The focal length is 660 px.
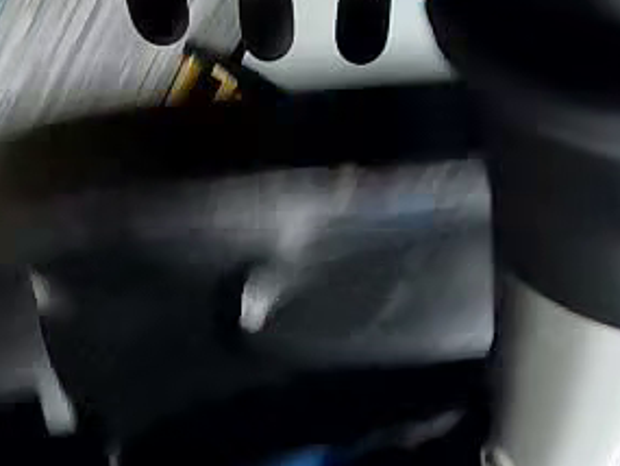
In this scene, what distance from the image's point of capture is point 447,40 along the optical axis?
89mm

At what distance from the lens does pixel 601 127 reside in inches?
2.51

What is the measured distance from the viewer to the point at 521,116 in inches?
3.33

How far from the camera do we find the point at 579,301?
11.1 cm

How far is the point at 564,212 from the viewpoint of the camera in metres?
0.089

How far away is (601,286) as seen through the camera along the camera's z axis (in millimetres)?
105

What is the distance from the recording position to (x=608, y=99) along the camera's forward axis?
6.2 centimetres

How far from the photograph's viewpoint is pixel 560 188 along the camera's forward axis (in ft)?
0.285

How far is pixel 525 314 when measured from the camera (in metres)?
0.127
